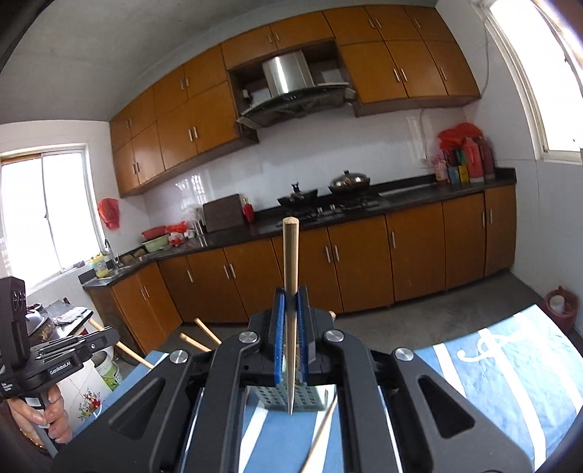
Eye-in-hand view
Let me know the depth of the surface at (383, 231).
[A] 0.66 m
[B] 1.36 m
Answer: B
what is distance of the surface at (371, 99) to the camera
[A] 0.33 m
[B] 0.16 m
[C] 1.32 m
[D] 0.65 m
Answer: C
In terms of distance from the camera, by what margin does the surface at (369, 196) exceed the surface at (465, 203)?
[A] 0.12 m
[B] 0.34 m
[C] 0.58 m
[D] 0.21 m
Answer: C
Camera-wise, the surface at (320, 410) or the surface at (124, 112), which is closer?
[A] the surface at (320, 410)
[B] the surface at (124, 112)
Answer: A
how far away is the surface at (125, 190) from the surface at (465, 203)
[A] 1.48 m
[B] 3.11 m
[C] 6.55 m
Answer: B
